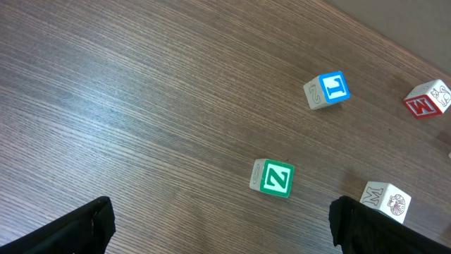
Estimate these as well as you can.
1. Relative to the hand, does the red-faced cube fall on the left or right?
right
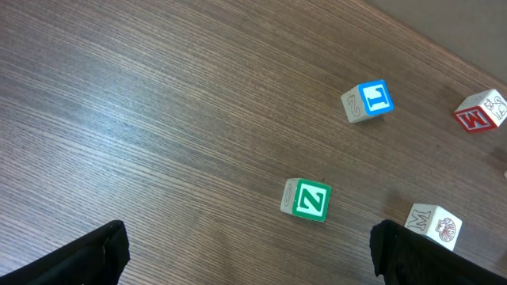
2. Relative to the hand, does the red-faced cube fall on the left or right?
right
